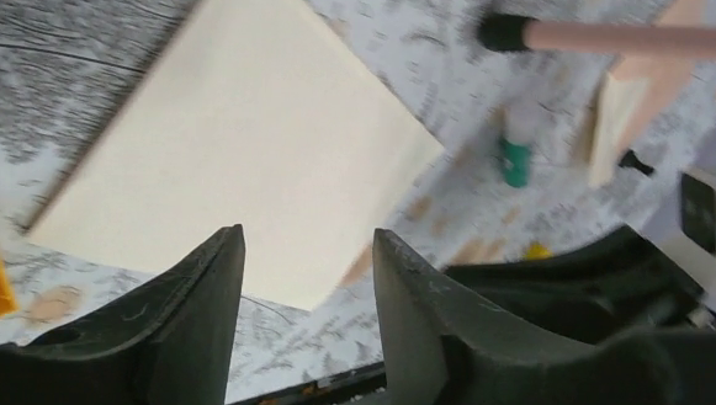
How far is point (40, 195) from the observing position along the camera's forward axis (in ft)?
0.566

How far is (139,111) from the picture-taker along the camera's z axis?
0.179 meters

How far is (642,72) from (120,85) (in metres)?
0.437

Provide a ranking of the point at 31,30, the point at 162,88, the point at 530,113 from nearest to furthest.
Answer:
the point at 31,30
the point at 162,88
the point at 530,113

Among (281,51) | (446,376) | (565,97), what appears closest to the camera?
(446,376)

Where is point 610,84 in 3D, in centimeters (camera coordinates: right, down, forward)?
(19.9, -9.4, 43.1)

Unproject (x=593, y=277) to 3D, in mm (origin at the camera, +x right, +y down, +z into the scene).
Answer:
(141, 45, 334)

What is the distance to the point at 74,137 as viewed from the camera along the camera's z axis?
0.554 feet

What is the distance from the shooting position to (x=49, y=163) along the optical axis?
0.169 m

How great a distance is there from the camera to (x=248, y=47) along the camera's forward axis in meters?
0.193

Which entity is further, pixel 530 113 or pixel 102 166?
pixel 530 113

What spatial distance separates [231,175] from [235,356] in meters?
0.136

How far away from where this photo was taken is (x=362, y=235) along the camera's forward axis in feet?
1.063

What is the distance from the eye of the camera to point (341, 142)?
0.260 metres

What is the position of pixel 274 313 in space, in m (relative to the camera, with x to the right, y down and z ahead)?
(-0.050, 0.065, 0.311)

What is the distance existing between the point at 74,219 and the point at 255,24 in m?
0.098

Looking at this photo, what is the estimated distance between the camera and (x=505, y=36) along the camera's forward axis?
0.270m

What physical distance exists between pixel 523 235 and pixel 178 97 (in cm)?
39.2

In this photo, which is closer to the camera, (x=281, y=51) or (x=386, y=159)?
(x=281, y=51)

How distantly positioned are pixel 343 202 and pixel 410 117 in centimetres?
5.9

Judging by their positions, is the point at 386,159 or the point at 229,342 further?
the point at 386,159

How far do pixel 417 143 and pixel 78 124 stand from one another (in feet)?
0.609

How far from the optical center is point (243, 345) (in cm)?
31.0
